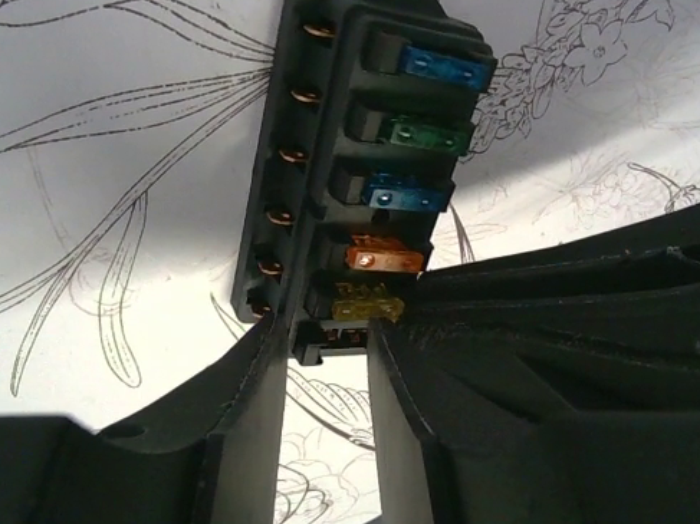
Q: Is the target, the fuse box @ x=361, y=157, left or right of where the fingers are?
A: right
Q: Tell me the distance from the viewpoint to the fuse box. Report lengths in cm. Round it.
A: 13
